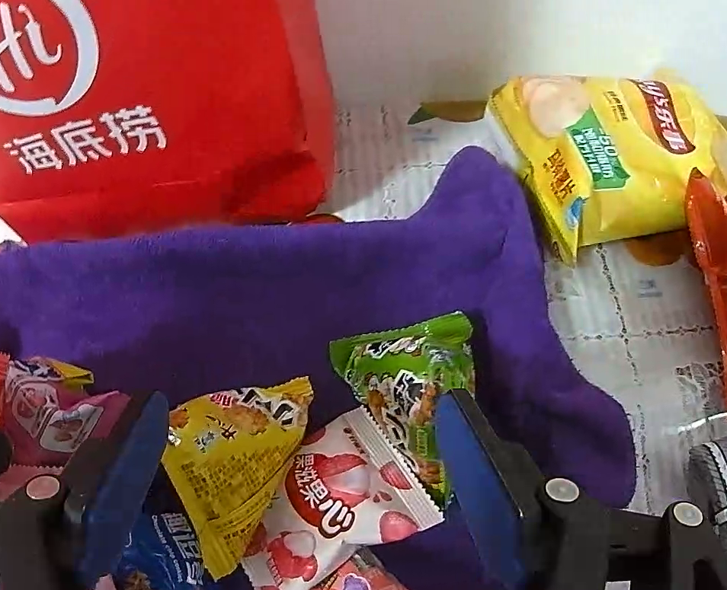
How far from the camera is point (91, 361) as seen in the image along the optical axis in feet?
0.740

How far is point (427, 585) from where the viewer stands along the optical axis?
167 millimetres

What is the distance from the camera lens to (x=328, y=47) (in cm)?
28.1

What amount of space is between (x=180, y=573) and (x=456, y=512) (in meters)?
0.115

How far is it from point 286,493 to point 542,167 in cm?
20.0

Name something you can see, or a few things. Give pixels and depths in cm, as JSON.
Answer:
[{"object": "white lychee sweet", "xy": [344, 498], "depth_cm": 16.6}, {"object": "yellow triangular packet", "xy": [237, 471], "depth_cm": 15.4}, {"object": "green packet", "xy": [405, 372], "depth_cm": 17.1}]

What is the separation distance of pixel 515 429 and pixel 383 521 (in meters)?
0.065

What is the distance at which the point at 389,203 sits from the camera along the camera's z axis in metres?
0.272

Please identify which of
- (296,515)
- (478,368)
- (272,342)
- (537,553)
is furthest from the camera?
(272,342)

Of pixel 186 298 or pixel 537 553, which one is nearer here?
pixel 537 553

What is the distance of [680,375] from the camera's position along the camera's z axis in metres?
0.205

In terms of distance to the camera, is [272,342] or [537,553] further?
[272,342]

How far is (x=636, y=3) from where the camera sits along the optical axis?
0.789 feet

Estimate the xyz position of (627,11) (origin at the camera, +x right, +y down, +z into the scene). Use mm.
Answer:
(194, -193, 247)

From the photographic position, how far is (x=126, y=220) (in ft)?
0.793

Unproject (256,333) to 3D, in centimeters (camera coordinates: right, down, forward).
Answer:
(-5.3, 2.0, 22.8)

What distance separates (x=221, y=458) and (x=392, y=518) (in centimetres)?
6.5

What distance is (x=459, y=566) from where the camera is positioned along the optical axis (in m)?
0.169
